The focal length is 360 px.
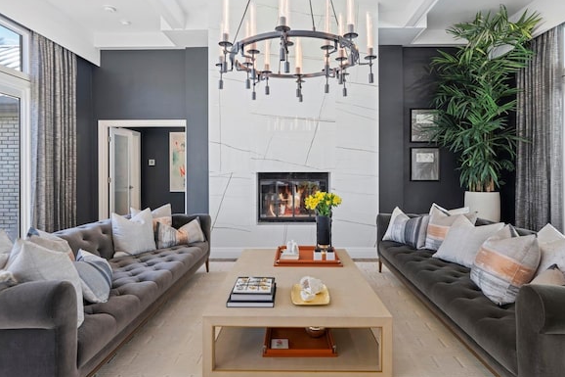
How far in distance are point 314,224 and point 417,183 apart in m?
1.74

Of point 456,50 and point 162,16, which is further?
point 456,50

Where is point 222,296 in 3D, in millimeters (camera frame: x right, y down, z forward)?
(-357, 638, 2162)

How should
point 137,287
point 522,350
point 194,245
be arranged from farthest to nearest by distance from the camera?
point 194,245 > point 137,287 > point 522,350

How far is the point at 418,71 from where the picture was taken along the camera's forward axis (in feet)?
17.4

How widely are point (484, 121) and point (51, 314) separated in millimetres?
4683

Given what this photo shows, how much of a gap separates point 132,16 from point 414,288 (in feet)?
15.7

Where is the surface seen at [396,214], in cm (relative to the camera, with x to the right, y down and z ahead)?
(121, 28, 381)

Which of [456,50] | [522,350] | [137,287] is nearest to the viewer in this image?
[522,350]

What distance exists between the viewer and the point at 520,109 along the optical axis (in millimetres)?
4559

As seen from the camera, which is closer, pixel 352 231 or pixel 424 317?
pixel 424 317

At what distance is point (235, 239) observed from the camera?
490 cm

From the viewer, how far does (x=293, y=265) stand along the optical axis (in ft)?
9.49

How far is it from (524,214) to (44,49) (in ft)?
20.6

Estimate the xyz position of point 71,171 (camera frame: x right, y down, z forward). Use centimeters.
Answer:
(-287, -23, 497)

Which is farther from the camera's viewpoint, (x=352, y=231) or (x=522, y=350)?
(x=352, y=231)

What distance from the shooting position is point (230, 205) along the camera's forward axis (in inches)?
192

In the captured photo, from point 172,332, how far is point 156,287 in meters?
0.36

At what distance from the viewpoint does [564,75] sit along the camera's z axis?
3990 mm

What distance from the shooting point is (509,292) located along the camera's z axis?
199cm

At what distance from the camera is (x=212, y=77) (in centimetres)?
481

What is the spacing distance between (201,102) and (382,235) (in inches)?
126

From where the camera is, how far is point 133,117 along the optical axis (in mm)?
5570
